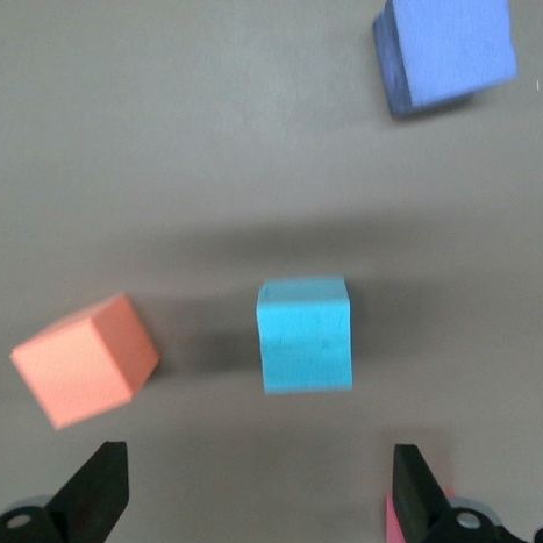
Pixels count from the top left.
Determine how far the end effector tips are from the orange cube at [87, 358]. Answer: 17.6 cm.
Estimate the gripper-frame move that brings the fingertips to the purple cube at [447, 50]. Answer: Right 9.4 cm, up 18.0 cm, forward 9.2 cm.
